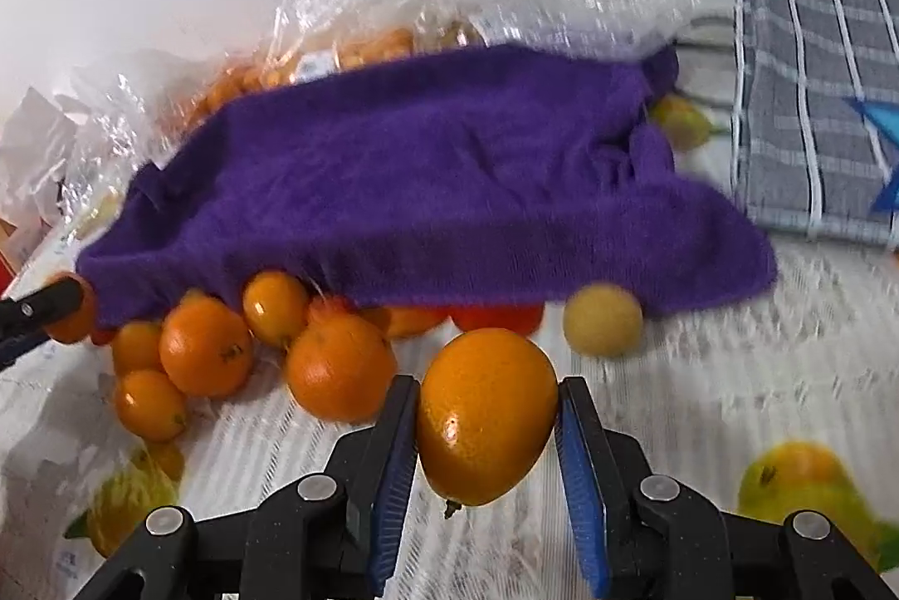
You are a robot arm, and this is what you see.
### Between saying the checked grey cloth @ 835,27 is on the photo's right and saying it is on the photo's left, which is the mistake, the first or the second?
the second

### To move the checked grey cloth @ 835,27 to the centre of the picture, should it be slid right or left?
left

### If the yellowish fruit @ 604,319 were pushed sideways toward the image's middle, would it go left or right?
left

